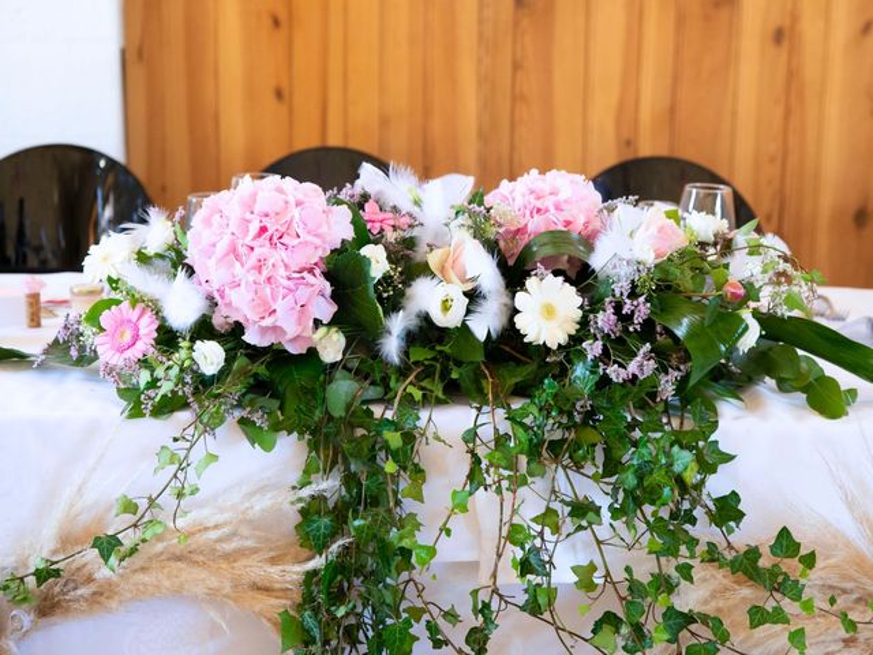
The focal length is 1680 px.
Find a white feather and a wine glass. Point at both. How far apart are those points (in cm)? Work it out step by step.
White feather: pixel (405, 319), depth ≈ 196.8 cm
Wine glass: pixel (709, 202), depth ≈ 258.8 cm
Offset in the image plane ≈ 49.3 cm
Depth offset = 258.8 − 196.8 = 62.0 cm
Total distance = √(offset in the image plane² + depth offset²) = √(49.3² + 62.0²) = 79.2 cm
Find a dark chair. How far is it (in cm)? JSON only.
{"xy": [662, 182], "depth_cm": 389.3}
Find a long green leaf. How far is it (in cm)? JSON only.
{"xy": [700, 330], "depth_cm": 195.0}
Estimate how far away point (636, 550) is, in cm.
196.0
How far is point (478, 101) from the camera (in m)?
4.49
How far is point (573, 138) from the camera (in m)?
4.51
